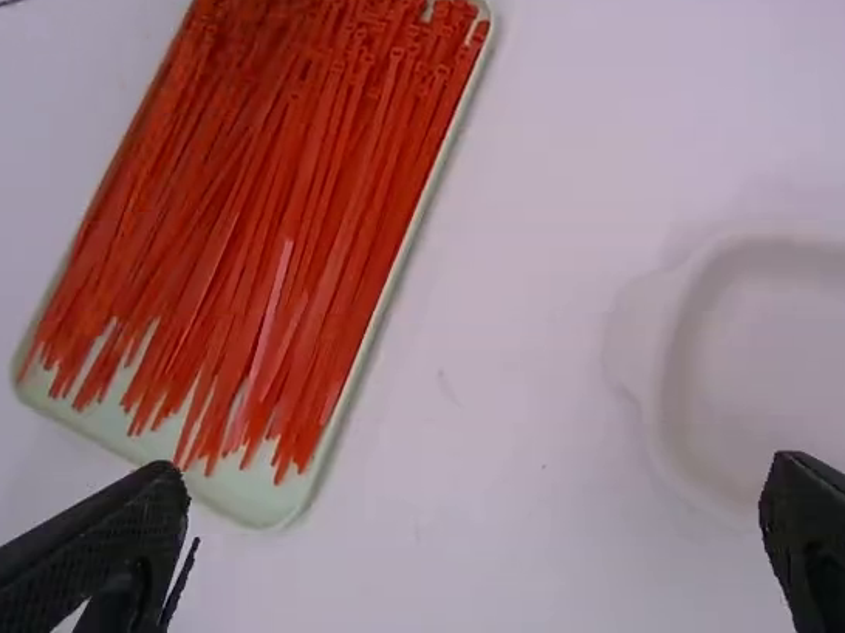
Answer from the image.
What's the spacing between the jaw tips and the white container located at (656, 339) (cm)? 21.5 centimeters
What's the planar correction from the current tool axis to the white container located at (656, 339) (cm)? 8.7 centimeters to the right, then 8.5 centimeters down
